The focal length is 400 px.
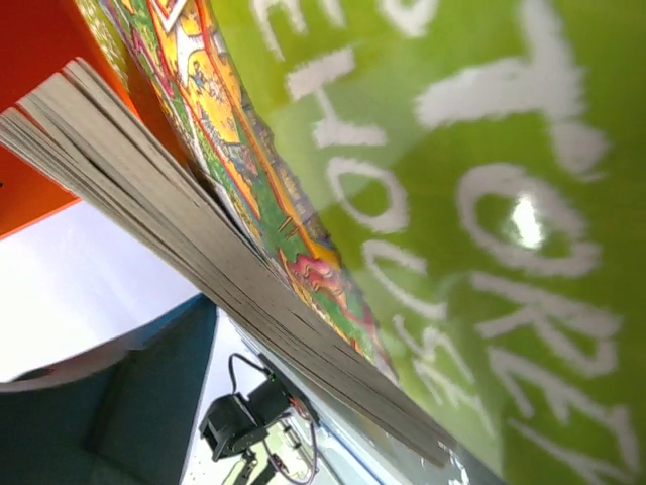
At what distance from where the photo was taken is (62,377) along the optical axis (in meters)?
0.073

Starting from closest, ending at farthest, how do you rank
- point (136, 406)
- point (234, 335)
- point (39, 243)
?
point (136, 406) < point (39, 243) < point (234, 335)

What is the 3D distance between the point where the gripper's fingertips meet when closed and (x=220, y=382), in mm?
908

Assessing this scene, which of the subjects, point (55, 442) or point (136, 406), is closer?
point (55, 442)

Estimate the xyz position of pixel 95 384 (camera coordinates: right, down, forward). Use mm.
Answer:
(-42, 25, 72)

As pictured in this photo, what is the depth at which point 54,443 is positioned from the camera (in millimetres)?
61

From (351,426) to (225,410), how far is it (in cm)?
26.7

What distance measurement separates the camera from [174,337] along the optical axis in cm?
10.7

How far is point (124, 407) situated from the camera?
8.1 centimetres

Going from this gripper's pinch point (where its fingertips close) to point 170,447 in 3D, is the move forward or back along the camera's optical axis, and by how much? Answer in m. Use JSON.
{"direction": "back", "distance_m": 0.045}

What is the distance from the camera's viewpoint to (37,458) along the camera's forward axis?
6.0cm

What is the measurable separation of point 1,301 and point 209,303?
805mm

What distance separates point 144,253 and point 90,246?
101mm

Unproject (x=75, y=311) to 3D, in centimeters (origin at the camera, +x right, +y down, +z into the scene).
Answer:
(-50.2, 12.9, 78.0)

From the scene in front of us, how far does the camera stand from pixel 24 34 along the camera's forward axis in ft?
1.140

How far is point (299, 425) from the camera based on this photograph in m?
0.998

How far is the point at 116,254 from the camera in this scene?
80.3cm

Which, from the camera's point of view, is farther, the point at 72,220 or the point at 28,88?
the point at 72,220

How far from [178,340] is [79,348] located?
0.842 m

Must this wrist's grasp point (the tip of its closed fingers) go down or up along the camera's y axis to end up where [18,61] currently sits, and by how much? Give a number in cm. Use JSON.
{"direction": "up", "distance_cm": 18.3}

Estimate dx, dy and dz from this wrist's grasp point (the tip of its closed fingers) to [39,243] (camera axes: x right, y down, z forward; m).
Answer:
(-0.538, -0.027, 0.586)

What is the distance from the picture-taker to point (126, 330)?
0.834m

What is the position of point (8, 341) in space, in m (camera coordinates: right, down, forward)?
(-0.597, 0.177, 0.733)

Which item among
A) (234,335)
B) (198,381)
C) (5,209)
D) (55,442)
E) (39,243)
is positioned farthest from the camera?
(234,335)

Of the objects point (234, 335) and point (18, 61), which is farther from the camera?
point (234, 335)

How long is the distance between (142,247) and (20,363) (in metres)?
0.309
